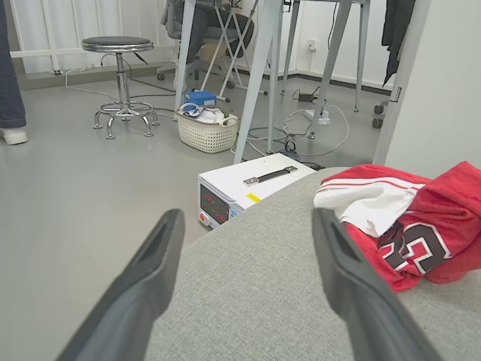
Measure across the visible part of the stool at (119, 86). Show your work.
Real size ≈ 40.1 cm
Endpoints: (116, 36), (122, 120)
Size in the image = sqrt((122 - 116)^2 + (120 - 36)^2) = 84 px
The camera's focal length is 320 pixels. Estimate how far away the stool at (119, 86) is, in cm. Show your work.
Distance = focal length * real size / size in the image = 320 * 40.1 / 84 = 152.8 cm
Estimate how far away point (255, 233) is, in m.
0.388
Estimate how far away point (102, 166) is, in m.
1.426
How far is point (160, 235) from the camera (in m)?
0.095
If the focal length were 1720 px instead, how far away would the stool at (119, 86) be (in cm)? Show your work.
Distance = focal length * real size / size in the image = 1720 * 40.1 / 84 = 821.1 cm
